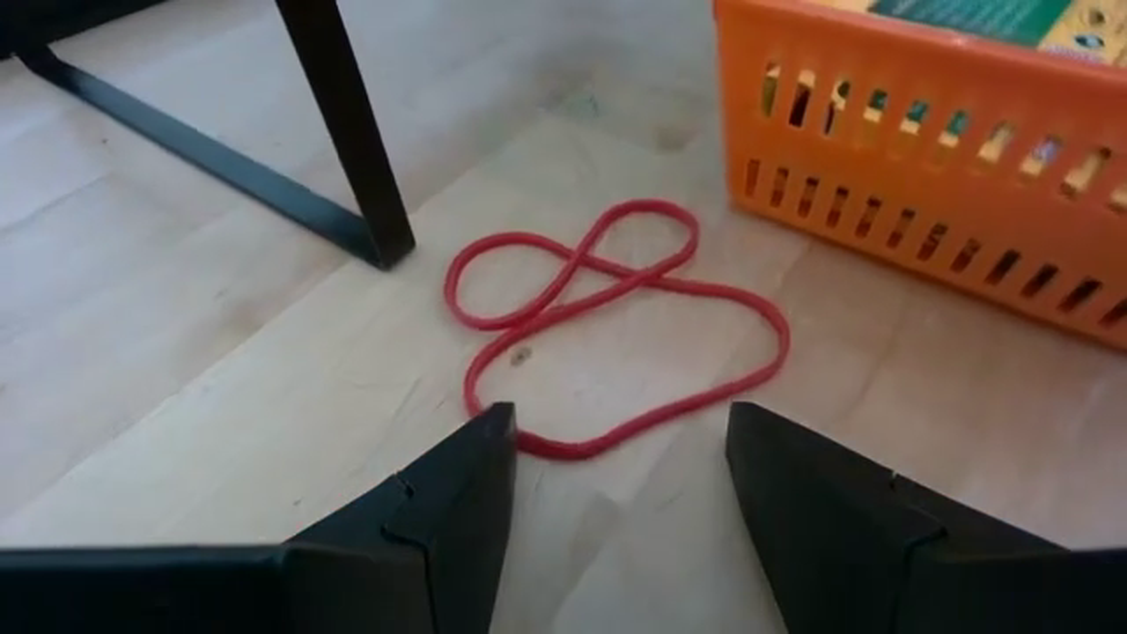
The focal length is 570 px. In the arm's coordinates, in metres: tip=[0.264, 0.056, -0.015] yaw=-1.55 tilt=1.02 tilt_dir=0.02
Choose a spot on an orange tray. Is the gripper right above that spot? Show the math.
Orange tray: at (948, 166)
Spot straight below the gripper: (620, 422)
Error right in the picture ≈ 0.061 m
Error up in the picture ≈ 0.036 m
Picture right, in the arm's axes = (cos(yaw), sin(yaw)) = (cos(-1.55), sin(-1.55)) = (0.021, -1.000)
Picture up, in the arm's axes = (-sin(yaw), cos(yaw)) = (1.000, 0.021)
Move = error right × picture right + error up × picture up = 0.061 × (0.021, -1.000) + 0.036 × (1.000, 0.021) = (0.037, -0.060) m
New position = tip + move = (0.264, 0.056) + (0.037, -0.060) = (0.301, -0.004) m
Length of the move = √(0.037² + (-0.060)²) = 0.070 m
Lined up (within 0.02 m)? 0.070 ≥ 0.02, so no
